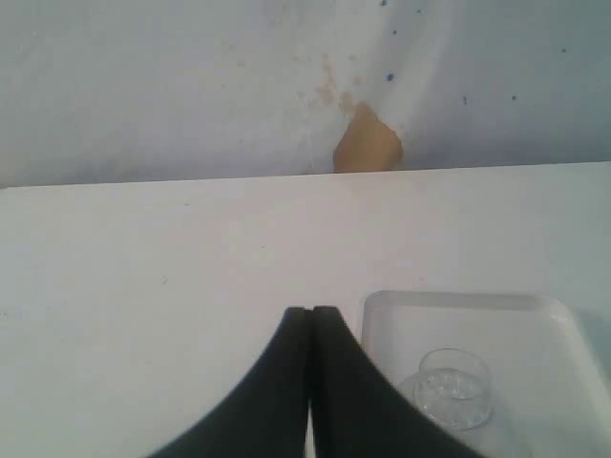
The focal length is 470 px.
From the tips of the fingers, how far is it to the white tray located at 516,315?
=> 0.345 m.
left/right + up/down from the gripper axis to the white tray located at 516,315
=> 0.181 m to the right; 0.157 m down.
